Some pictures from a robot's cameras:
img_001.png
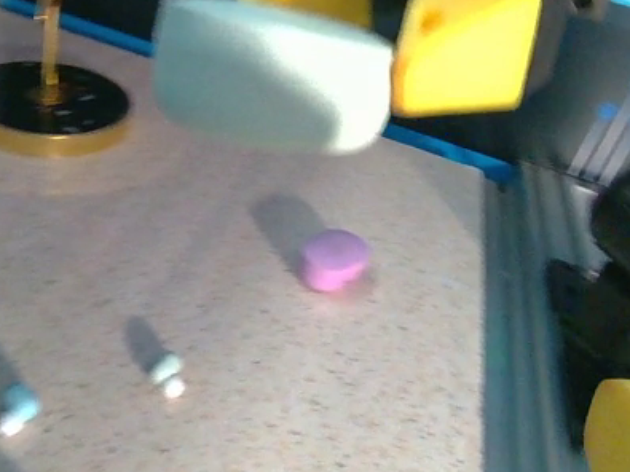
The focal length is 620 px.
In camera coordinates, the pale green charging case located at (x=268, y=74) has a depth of 114 mm.
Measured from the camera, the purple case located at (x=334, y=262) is 454 mm away.
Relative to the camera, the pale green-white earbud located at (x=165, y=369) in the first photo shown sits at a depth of 354 mm.
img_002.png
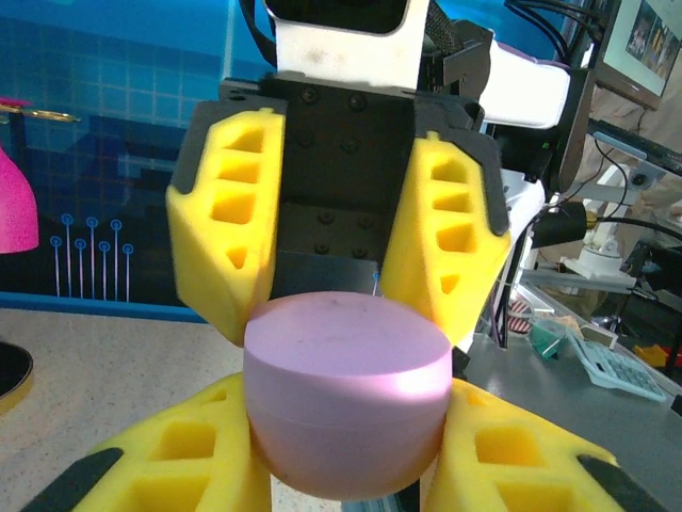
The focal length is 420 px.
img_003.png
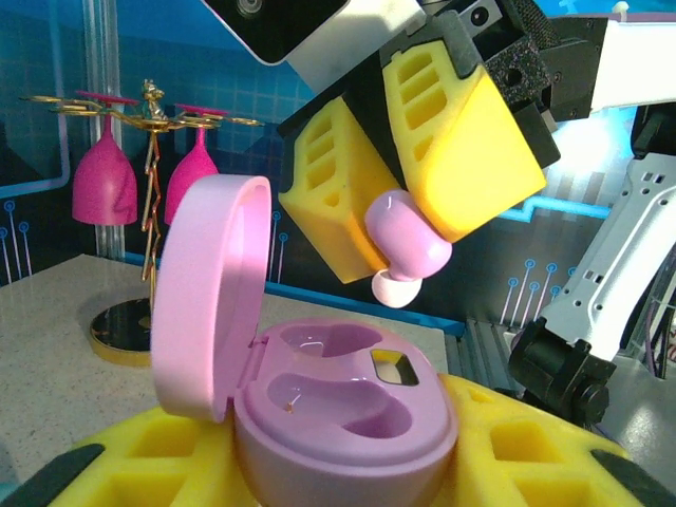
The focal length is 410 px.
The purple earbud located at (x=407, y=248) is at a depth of 91 mm.
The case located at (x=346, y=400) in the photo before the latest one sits 63 mm from the camera.
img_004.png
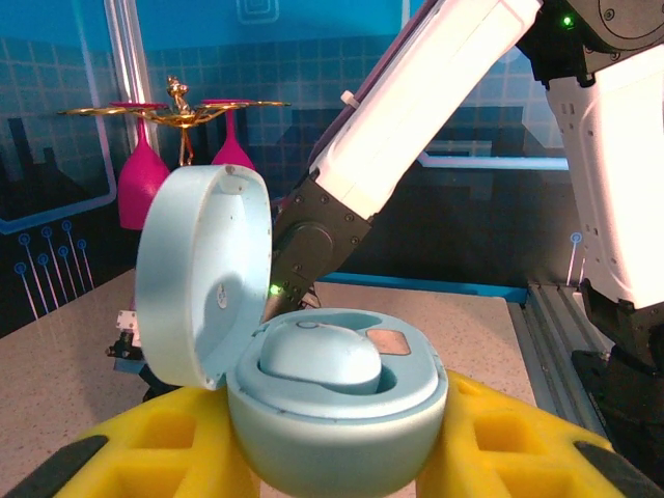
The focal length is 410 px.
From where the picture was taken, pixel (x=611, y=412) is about 390 mm away.
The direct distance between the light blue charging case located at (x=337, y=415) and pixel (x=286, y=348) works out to 15 mm.
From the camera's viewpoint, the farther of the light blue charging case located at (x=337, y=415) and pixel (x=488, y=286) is pixel (x=488, y=286).
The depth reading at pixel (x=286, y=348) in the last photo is 67 mm.
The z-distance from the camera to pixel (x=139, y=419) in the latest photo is 64 mm.
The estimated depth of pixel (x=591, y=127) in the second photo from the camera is 616 mm.
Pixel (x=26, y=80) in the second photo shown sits 588 mm from the camera.
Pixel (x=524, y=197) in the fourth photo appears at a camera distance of 654 mm.
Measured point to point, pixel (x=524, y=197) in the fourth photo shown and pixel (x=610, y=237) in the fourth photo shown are 360 mm apart.
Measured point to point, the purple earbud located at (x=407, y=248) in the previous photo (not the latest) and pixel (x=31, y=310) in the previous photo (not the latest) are 689 mm apart.
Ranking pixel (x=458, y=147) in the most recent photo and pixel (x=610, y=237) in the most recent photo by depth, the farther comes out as pixel (x=458, y=147) in the most recent photo.
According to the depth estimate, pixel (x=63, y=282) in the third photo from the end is 687 mm from the camera.
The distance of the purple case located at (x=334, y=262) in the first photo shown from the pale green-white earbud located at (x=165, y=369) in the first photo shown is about 151 mm.
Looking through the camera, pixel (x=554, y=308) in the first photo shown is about 520 mm away.
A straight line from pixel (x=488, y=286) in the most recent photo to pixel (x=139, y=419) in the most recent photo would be 720 mm long.
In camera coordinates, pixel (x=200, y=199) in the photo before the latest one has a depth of 56 mm.
